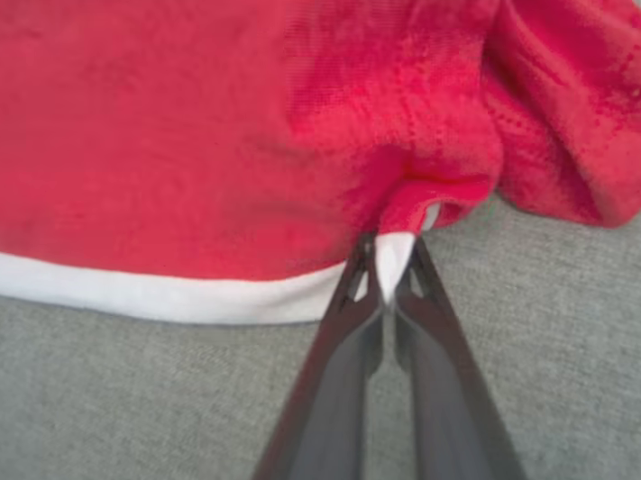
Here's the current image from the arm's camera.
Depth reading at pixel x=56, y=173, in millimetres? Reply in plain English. Along the camera's viewing axis, pixel x=56, y=173 is 120 mm out.
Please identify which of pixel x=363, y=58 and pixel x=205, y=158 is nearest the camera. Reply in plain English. Of pixel x=363, y=58 and pixel x=205, y=158, nearest the camera position is pixel x=363, y=58.
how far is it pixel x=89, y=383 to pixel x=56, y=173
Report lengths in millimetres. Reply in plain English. The vector from pixel x=89, y=383 to pixel x=56, y=173 has a length of 57 mm.
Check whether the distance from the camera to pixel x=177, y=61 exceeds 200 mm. No.
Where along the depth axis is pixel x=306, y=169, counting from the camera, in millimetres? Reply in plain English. The range from the camera to pixel x=306, y=169 is 92 mm.
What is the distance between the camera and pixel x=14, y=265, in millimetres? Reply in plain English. In camera coordinates, pixel x=14, y=265 has a depth of 134 mm.
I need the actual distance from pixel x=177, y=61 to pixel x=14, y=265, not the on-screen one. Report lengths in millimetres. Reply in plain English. Between pixel x=177, y=61 and pixel x=14, y=265, the distance is 77 mm.
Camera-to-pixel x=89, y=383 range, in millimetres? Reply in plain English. The scene depth at pixel x=89, y=383 is 131 mm.
